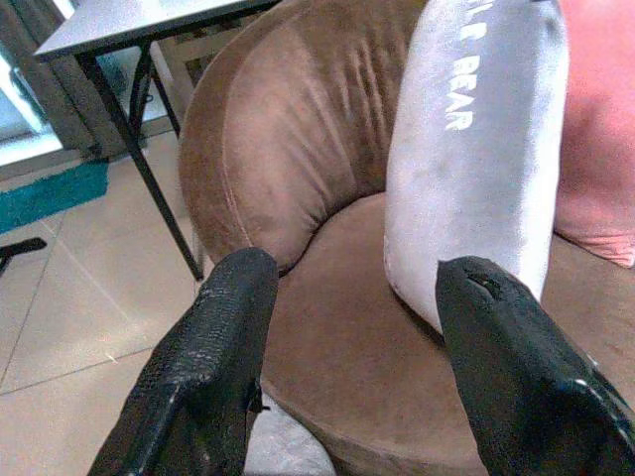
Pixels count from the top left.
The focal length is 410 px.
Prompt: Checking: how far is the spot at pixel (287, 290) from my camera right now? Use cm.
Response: 67.0 cm

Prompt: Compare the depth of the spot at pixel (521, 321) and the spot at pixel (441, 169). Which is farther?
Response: The spot at pixel (441, 169)

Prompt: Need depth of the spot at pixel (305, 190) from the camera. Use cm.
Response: 70.7 cm

